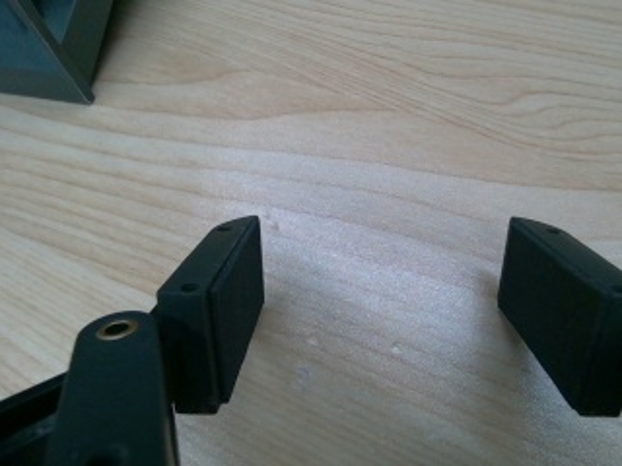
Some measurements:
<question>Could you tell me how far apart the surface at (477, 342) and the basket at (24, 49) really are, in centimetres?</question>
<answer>16.5</answer>
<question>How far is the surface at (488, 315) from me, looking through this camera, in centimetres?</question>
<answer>10.1</answer>
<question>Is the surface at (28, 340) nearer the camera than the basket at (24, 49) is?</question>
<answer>Yes</answer>
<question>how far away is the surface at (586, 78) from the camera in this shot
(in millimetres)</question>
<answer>134</answer>
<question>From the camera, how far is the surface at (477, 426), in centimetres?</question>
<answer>9.0</answer>
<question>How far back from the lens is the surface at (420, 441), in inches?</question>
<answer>3.5</answer>
